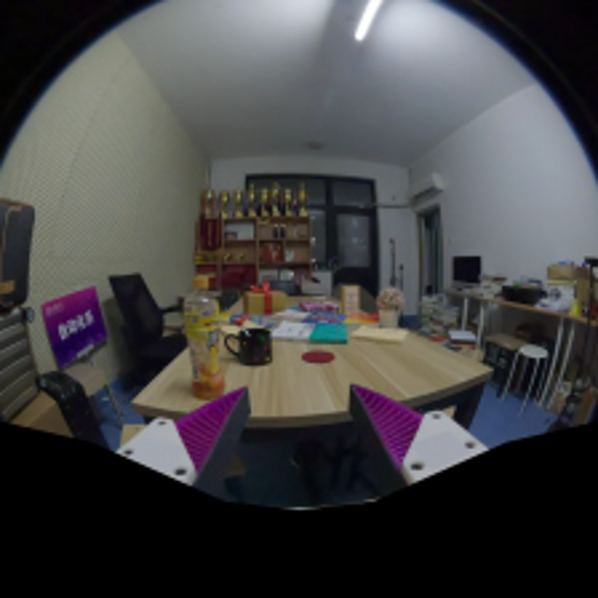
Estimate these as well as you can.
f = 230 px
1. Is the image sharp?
No, it's somewhat blurry
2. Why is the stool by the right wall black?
The stool's seat isn't black; it's white.
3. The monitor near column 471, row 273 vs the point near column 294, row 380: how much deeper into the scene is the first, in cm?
188 centimetres.
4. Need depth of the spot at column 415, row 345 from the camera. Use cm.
66 centimetres.
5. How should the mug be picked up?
By its handle, keeping it upright
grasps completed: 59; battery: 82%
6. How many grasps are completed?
59 grasps
